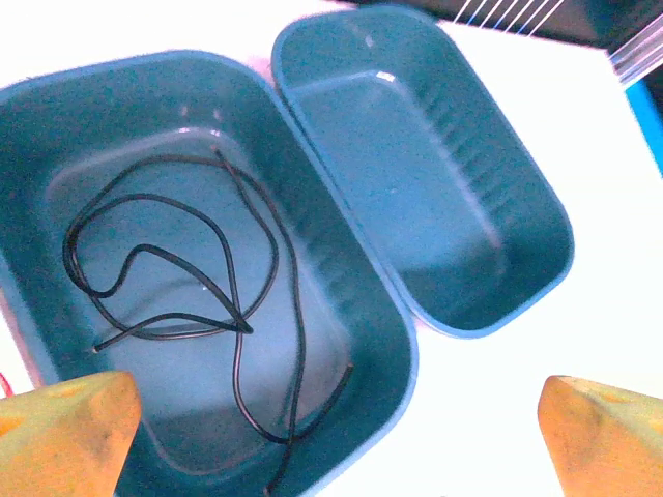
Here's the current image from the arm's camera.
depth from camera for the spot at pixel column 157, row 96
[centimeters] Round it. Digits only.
25
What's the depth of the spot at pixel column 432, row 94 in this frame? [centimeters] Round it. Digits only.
35
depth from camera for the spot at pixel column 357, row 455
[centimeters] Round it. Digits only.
19
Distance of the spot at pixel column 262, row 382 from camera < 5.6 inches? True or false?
false
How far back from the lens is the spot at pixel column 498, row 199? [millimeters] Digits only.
335
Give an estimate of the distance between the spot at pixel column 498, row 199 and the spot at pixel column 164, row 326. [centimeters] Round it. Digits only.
27
